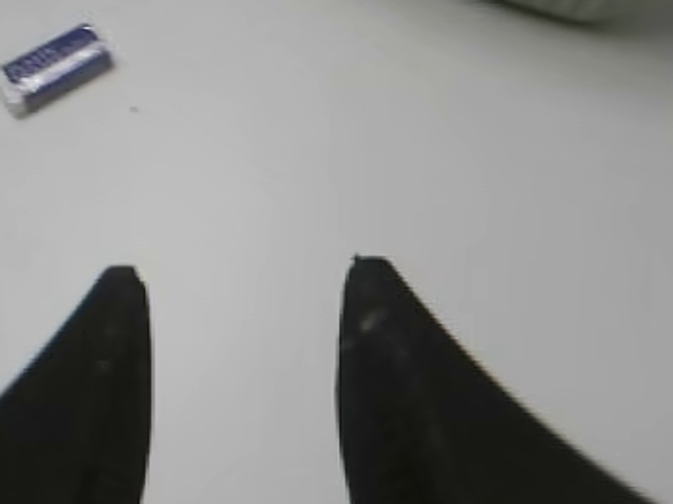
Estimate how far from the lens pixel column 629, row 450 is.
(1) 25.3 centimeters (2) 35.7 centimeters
(2)
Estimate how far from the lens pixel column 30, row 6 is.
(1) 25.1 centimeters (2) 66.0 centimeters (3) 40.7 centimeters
(3)
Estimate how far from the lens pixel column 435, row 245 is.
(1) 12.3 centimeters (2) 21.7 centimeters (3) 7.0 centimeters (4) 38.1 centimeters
(4)
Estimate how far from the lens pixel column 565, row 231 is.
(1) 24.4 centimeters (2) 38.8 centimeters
(2)
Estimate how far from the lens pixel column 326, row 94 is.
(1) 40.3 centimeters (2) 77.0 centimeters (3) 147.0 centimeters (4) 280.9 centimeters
(1)
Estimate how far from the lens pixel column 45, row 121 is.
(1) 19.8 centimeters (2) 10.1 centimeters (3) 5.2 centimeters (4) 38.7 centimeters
(4)
